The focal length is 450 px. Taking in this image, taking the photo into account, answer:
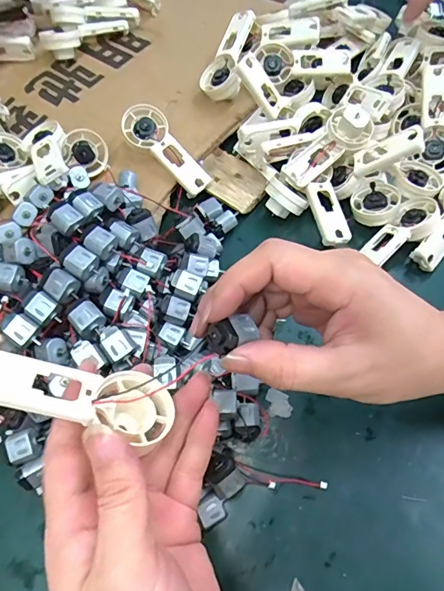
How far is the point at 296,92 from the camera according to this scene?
44.0cm

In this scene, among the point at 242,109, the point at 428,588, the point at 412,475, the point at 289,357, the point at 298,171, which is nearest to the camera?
the point at 289,357

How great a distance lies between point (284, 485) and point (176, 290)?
0.504ft

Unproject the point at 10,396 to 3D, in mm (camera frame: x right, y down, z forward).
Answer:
(-92, 44, 196)

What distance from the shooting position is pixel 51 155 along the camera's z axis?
1.187 feet

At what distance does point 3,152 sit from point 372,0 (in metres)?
0.457

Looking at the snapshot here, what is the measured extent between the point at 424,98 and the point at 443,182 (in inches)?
3.13

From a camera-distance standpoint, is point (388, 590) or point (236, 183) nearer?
point (388, 590)

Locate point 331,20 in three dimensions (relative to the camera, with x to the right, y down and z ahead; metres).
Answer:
(0.110, -0.277, 0.448)

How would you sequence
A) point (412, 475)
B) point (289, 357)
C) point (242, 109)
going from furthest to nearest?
point (242, 109)
point (412, 475)
point (289, 357)

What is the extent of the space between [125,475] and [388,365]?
12.7 centimetres

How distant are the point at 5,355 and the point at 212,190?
251 mm

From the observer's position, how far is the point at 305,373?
8.24 inches

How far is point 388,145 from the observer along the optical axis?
1.210 ft

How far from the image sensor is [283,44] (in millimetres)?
428

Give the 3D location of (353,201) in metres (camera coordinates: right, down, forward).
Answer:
(0.114, -0.082, 0.392)

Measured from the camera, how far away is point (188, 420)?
0.233 metres

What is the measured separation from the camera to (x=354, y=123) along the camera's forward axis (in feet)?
1.232

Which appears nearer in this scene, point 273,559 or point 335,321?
point 335,321

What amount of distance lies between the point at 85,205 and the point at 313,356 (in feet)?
0.682

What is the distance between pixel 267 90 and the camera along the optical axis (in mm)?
404

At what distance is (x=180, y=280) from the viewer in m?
0.322

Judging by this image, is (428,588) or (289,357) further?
(428,588)
